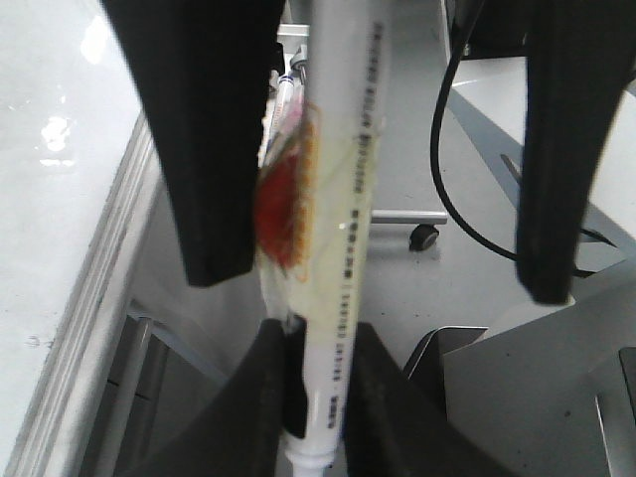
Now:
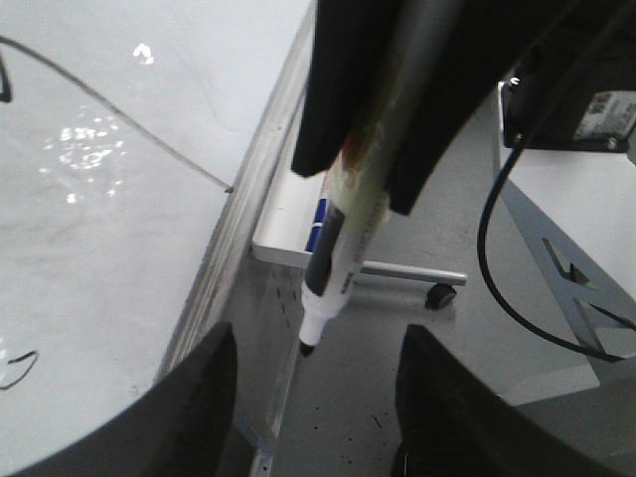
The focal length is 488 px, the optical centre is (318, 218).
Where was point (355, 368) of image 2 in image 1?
hidden
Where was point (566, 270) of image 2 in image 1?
hidden
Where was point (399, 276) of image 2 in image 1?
[381, 222]
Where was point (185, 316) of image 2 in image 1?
[88, 261]
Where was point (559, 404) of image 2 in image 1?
[537, 326]
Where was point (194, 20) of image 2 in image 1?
out of view
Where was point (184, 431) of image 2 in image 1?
on the gripper
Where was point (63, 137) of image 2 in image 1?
out of view
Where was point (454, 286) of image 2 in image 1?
[436, 226]
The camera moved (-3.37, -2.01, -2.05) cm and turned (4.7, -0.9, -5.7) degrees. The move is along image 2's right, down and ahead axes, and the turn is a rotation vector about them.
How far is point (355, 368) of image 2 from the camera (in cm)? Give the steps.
Same point in image 1: hidden, so can't triangulate
Depth: about 110.3 cm
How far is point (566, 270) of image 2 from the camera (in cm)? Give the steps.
Same point in image 1: hidden, so can't triangulate
Depth: about 44.8 cm
